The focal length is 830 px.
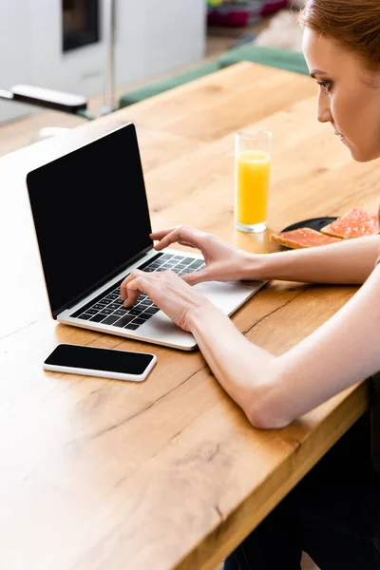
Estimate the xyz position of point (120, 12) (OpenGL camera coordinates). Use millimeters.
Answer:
(-455, 1774, -5402)

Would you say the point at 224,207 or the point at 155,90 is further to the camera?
the point at 155,90

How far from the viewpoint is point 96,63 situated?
530cm

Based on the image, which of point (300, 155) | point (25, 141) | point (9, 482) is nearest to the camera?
point (9, 482)

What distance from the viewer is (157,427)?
106cm

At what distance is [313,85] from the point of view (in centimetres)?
262

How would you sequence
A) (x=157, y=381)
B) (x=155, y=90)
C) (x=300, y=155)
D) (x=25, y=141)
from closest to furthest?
(x=157, y=381)
(x=300, y=155)
(x=155, y=90)
(x=25, y=141)

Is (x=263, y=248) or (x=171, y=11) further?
(x=171, y=11)

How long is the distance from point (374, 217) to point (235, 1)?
566 cm

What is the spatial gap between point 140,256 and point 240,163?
33 centimetres

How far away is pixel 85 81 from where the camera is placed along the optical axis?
525 centimetres

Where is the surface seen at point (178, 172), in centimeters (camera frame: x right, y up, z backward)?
(-3, 27, -196)

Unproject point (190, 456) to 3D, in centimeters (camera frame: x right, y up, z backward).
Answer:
(0, -21, -101)

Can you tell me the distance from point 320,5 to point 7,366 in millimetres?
688

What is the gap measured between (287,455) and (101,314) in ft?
1.42

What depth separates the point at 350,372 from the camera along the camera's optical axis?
1040 mm

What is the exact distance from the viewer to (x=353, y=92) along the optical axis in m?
1.20

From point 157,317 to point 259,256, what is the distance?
256mm

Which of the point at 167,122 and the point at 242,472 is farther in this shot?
the point at 167,122

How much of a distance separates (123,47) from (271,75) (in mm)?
3013

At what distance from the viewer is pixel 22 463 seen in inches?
38.9

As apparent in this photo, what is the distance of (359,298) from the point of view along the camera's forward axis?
41.2 inches

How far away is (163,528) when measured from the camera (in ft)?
2.91
